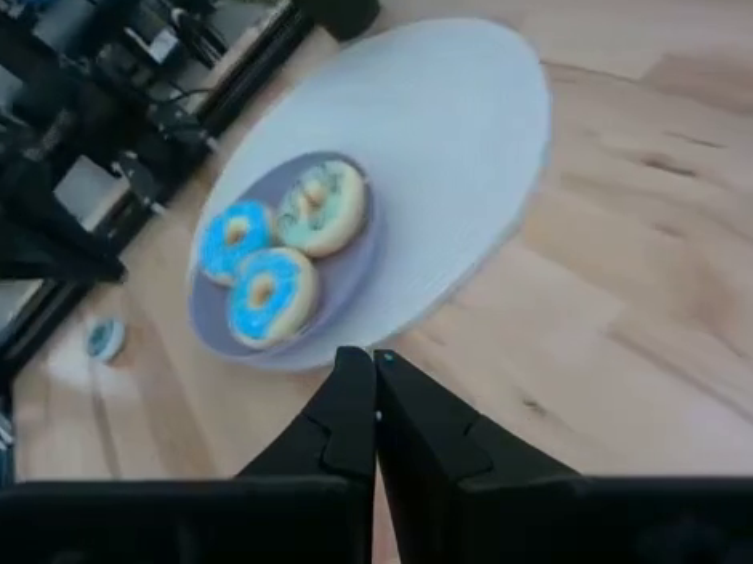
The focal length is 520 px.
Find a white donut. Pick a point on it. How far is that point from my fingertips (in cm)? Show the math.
Where the fingertips would meet: pixel (372, 368), depth ≈ 10.9 cm
White donut: pixel (322, 210), depth ≈ 40.5 cm
Ahead = object depth − fingertip depth = 40.5 − 10.9 = 29.6 cm
Right of the fingertips ≈ -1.0 cm
Down from the fingertips ≈ -7.2 cm
Straight-line distance = √(ahead² + right² + down²) = √(29.6² + (-1.0)² + (-7.2)²) = 30.5 cm
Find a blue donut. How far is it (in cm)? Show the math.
Pixel: (241, 229)
Edges: (204, 268), (265, 207)
Apparent size = √((265 − 204)² + (268 − 207)²) = 86 px
Real size ≈ 7.9 cm
Depth = focal length × real size / apparent size = 520 × 7.9 / 86 = 47.8 cm
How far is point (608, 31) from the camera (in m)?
0.367
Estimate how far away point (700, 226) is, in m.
0.268
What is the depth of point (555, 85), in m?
0.373
